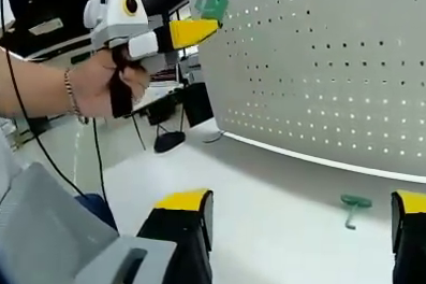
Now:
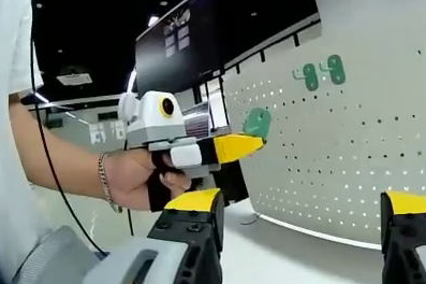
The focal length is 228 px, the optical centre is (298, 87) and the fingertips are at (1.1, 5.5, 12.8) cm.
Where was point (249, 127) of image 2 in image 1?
[205, 9]
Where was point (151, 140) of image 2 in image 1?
[112, 37]
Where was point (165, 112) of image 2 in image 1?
[129, 10]
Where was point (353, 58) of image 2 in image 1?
out of view
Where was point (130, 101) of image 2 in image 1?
[95, 6]
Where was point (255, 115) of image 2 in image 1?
out of view
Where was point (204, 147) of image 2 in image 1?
[160, 35]
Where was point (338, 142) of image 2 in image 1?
[302, 54]
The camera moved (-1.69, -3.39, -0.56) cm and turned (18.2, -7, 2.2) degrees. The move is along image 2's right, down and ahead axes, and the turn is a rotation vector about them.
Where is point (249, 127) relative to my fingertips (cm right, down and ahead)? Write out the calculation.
Match in image 1: (205, 9)
Lens distortion: too large to triangulate
Depth ≈ 22.7 cm
Right of the camera ≈ -5.1 cm
Down from the camera ≈ 4.1 cm
Offset = (right, down, depth) - fingertips = (-5.1, 4.1, 22.7) - (1.1, 5.5, 12.8) = (-6.2, -1.4, 9.9) cm
Between the fingers? no
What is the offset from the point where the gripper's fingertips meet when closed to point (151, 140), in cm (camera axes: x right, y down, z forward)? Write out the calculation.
Match in image 1: (112, 37)
Lens distortion: too large to triangulate
Depth ≈ 21.4 cm
Right of the camera ≈ -16.7 cm
Down from the camera ≈ 6.0 cm
Offset = (right, down, depth) - fingertips = (-16.7, 6.0, 21.4) - (1.1, 5.5, 12.8) = (-17.8, 0.5, 8.6) cm
Between the fingers? no
